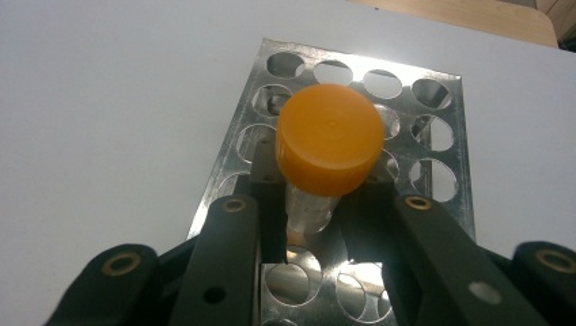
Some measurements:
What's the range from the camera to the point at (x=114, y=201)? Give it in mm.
181 millimeters
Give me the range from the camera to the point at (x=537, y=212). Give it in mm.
199 millimeters
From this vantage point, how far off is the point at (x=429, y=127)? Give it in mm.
131 millimeters
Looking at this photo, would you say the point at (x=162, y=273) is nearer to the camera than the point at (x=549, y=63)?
yes
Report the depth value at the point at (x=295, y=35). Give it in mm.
265 millimeters
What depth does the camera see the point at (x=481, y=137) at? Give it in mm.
225 millimeters
